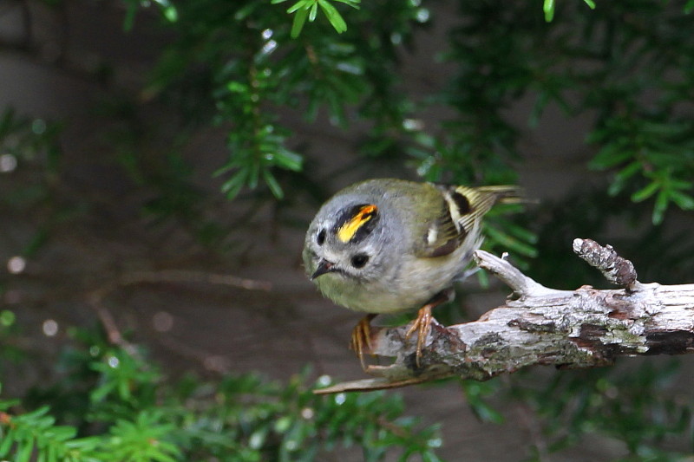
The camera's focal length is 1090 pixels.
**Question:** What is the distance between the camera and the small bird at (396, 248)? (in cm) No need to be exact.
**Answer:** 34 cm

